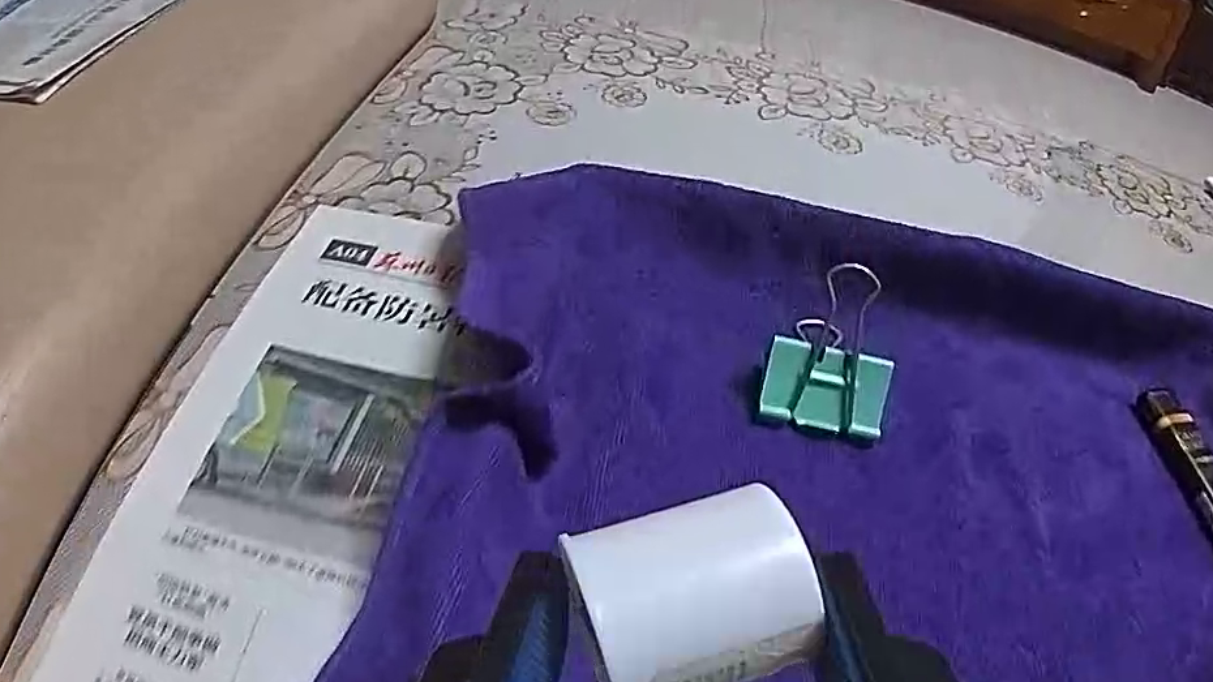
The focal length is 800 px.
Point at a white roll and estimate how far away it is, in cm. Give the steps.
Pixel: (694, 597)
Endpoints: (590, 636), (814, 567)
Size in the image = √((814 − 590)² + (636 − 567)²) = 234 px
Real size ≈ 3.1 cm
Distance = focal length × real size / size in the image = 800 × 3.1 / 234 = 10.6 cm
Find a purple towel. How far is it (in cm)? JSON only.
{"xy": [1020, 527], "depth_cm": 24.5}
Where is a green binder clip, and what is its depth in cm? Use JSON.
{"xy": [824, 386], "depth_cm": 25.7}
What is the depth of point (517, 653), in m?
0.088
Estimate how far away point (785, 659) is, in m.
0.106
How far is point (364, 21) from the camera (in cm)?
35.2
